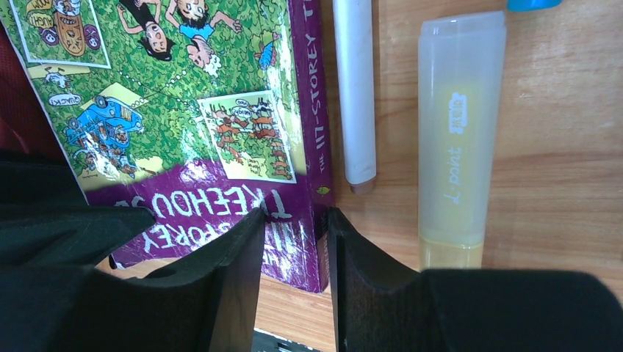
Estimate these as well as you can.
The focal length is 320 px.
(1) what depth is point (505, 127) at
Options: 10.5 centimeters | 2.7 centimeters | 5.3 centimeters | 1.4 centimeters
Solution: 10.5 centimeters
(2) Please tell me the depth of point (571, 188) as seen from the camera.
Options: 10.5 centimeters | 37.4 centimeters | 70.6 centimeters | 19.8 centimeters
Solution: 10.5 centimeters
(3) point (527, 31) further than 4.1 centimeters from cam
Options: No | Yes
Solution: Yes
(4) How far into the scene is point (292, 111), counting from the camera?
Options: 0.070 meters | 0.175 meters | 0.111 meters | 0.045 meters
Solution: 0.111 meters
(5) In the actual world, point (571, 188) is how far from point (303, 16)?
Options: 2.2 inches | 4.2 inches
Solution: 4.2 inches
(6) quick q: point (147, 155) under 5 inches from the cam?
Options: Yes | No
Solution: No
